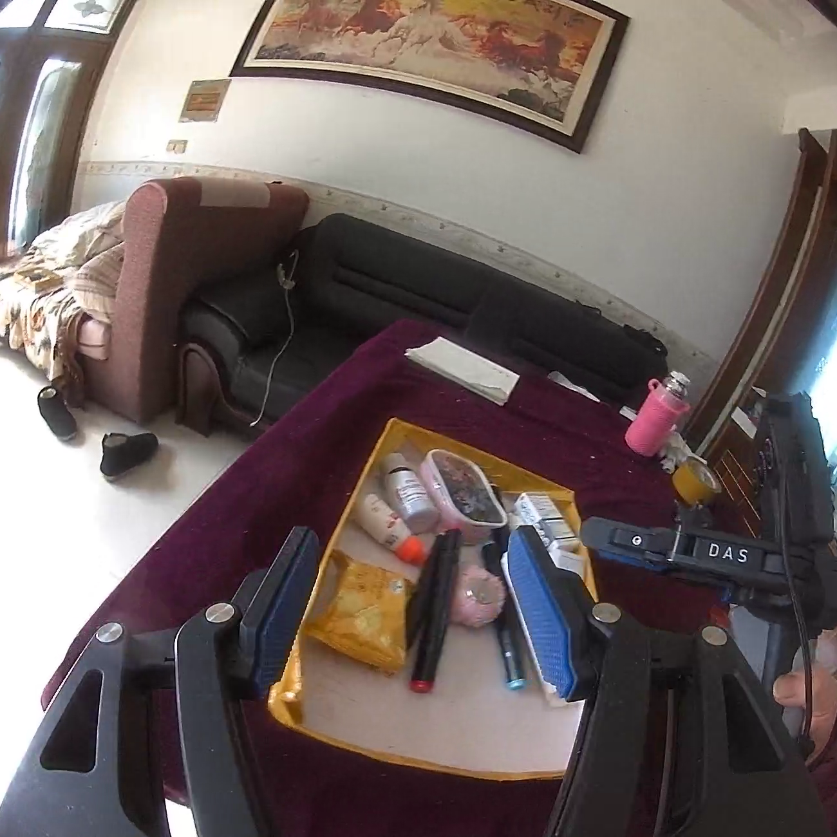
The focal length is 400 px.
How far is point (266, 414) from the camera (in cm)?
123.6
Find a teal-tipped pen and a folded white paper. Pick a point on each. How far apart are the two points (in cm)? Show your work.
Teal-tipped pen: at (508, 644), depth ≈ 25.5 cm
Folded white paper: at (463, 367), depth ≈ 69.4 cm
Difference across the image ≈ 27.5 cm
Depth difference = 69.4 - 25.5 = 43.9 cm
Distance = √(difference across the image² + depth difference²) = √(27.5² + 43.9²) = 51.8 cm
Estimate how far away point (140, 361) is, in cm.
108.1
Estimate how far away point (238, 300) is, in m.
1.220
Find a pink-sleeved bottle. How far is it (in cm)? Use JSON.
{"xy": [657, 419], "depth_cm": 66.2}
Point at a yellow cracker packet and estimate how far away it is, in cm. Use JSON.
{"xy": [360, 612], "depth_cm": 21.7}
